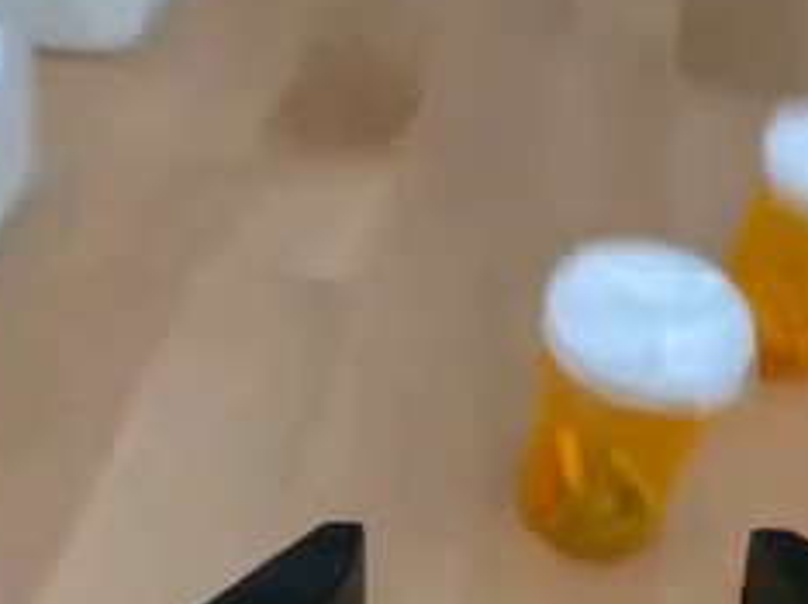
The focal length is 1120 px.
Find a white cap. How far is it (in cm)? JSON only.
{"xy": [647, 315], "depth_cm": 23.4}
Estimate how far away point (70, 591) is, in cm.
24.7
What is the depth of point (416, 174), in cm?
36.7
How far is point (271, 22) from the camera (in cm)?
42.3
